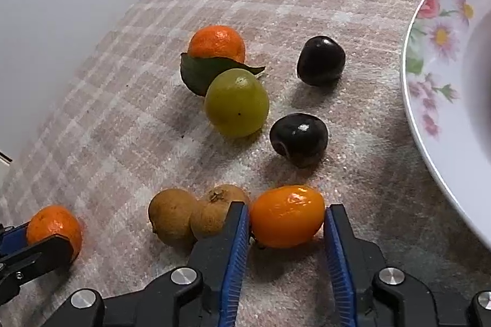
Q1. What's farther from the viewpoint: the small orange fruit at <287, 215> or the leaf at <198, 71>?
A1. leaf

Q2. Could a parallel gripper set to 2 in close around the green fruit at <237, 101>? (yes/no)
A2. Yes

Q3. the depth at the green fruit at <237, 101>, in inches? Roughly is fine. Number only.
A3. 6

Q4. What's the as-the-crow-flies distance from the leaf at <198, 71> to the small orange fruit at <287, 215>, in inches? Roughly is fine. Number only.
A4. 4

